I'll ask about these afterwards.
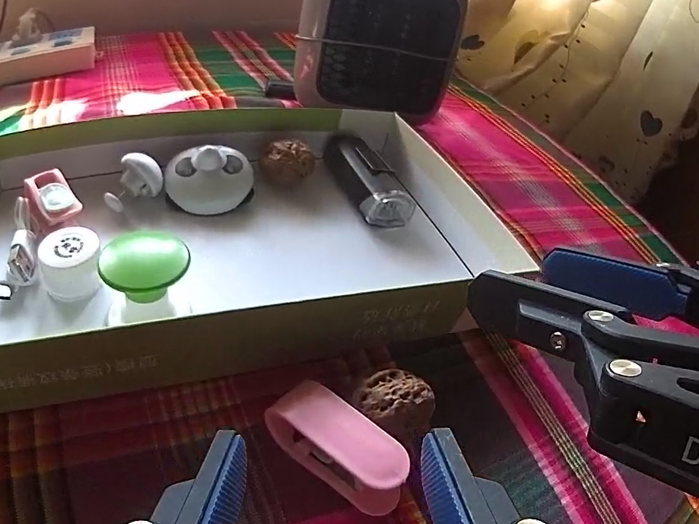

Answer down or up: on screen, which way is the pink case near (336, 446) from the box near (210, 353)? down
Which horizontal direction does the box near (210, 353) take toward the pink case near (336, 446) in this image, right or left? right
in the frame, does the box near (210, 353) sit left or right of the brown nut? left
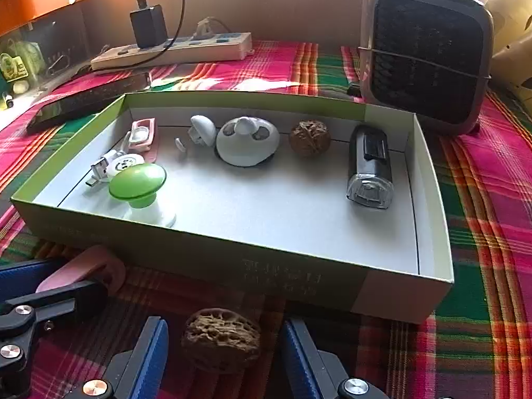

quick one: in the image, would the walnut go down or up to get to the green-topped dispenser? up
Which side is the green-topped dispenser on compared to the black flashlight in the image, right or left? left
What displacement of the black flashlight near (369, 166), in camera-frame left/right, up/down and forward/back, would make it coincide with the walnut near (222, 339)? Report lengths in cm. left: 8.7, then down: 8.0, then back: 5.9
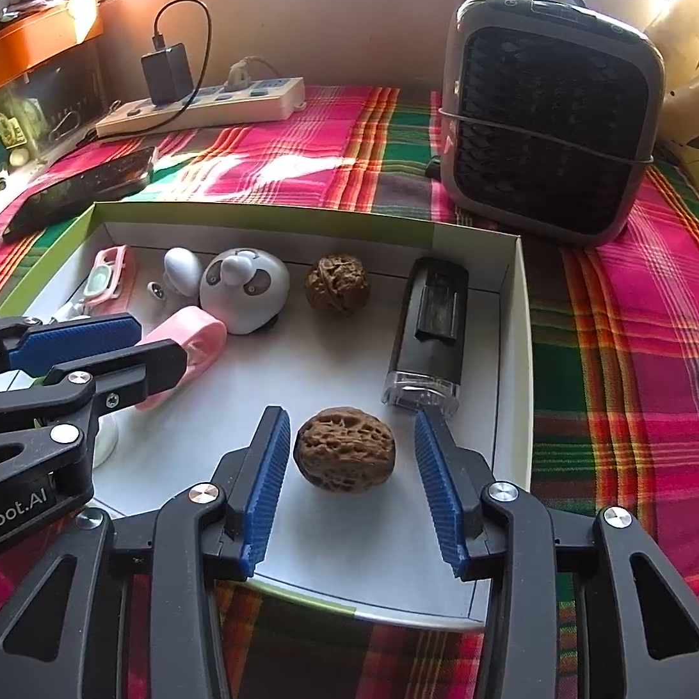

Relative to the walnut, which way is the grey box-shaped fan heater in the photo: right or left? right
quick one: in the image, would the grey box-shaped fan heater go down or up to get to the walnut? down
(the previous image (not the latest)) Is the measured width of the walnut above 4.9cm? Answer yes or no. no
